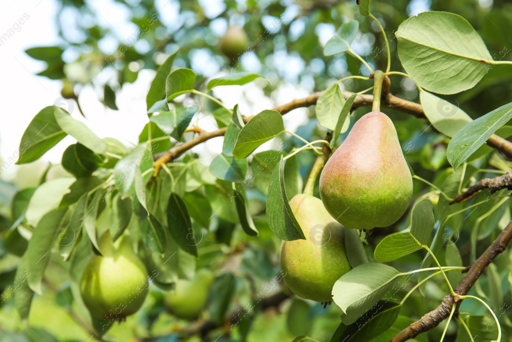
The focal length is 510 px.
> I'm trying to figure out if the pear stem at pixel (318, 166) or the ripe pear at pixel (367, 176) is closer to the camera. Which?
The ripe pear.
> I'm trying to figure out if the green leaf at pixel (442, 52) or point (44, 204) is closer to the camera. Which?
The green leaf at pixel (442, 52).
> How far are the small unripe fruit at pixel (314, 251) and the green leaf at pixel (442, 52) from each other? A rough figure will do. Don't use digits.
One hundred seventy-four millimetres.
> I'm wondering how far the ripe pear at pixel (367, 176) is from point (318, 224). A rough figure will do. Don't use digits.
Sixty-three millimetres.
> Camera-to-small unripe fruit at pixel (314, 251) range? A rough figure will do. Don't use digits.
Three hundred seventy-three millimetres.
